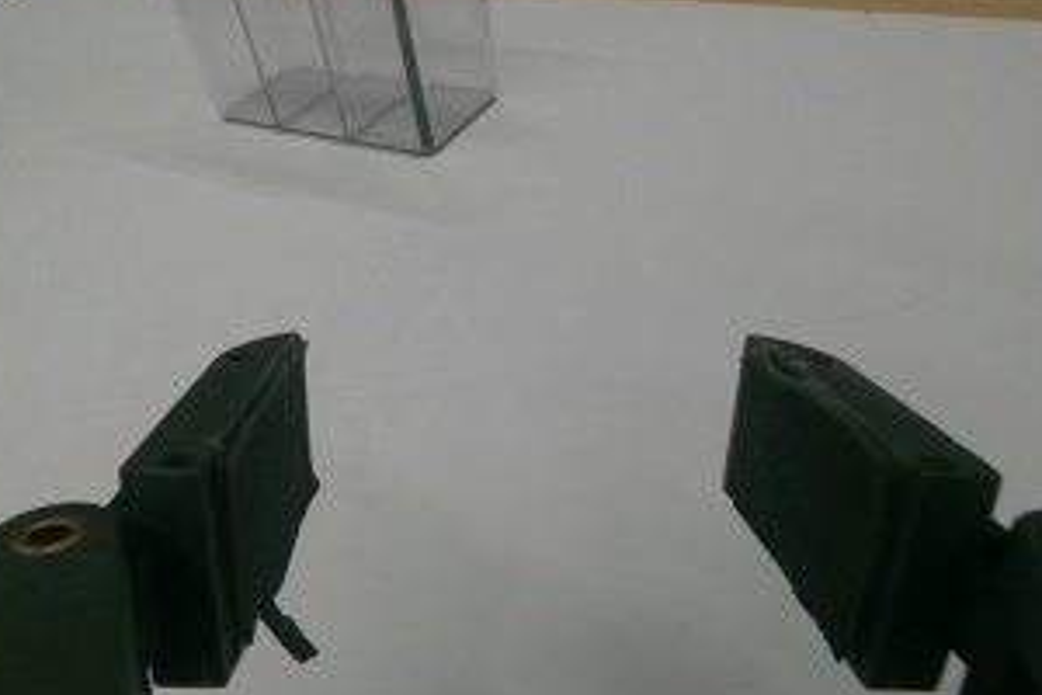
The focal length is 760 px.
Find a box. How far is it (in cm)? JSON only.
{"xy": [331, 43], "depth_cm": 29.0}
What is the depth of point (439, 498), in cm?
18.7
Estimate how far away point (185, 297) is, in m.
0.264
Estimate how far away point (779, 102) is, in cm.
29.9
